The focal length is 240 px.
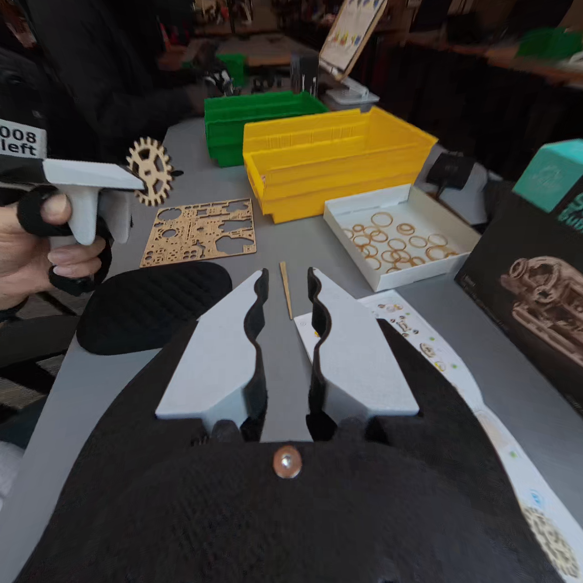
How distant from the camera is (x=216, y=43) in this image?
0.963 m

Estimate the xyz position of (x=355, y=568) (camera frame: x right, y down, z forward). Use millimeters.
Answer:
(10, 43, 38)

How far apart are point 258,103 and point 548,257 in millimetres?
760

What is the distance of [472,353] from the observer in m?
0.266

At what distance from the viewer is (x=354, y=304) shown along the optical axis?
0.103 meters

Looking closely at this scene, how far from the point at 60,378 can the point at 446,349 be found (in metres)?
0.418

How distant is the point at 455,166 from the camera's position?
0.490 m

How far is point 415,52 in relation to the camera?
2797 mm

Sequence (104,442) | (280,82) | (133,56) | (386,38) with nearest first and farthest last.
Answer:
1. (104,442)
2. (133,56)
3. (280,82)
4. (386,38)

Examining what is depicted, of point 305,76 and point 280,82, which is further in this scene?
point 280,82

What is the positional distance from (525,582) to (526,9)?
3.751 metres

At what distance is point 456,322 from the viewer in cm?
29.2

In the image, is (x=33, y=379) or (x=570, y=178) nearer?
(x=570, y=178)

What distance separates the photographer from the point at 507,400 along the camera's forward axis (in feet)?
0.770

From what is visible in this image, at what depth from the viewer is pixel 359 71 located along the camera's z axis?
353.2 centimetres

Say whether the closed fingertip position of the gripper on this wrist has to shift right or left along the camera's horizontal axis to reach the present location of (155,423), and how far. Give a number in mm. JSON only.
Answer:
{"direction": "left", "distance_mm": 32}

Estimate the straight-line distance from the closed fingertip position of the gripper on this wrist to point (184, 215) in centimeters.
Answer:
38.7

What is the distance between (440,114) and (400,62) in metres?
1.378

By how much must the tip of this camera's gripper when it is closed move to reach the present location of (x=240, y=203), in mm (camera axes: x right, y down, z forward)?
(-99, -160, 331)

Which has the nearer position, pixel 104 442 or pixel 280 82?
pixel 104 442

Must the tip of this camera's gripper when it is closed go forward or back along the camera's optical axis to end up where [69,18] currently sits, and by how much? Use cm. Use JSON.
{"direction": "forward", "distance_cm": 49.9}

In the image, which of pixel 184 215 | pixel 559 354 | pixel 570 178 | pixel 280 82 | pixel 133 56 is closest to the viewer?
pixel 570 178

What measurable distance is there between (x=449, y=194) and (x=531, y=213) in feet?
0.945

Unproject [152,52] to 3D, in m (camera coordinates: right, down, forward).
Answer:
(-0.491, -0.845, 0.865)

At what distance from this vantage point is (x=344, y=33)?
876 mm

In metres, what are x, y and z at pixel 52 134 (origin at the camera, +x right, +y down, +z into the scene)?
(-0.863, -0.566, 0.885)

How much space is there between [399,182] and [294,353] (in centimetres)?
36.0
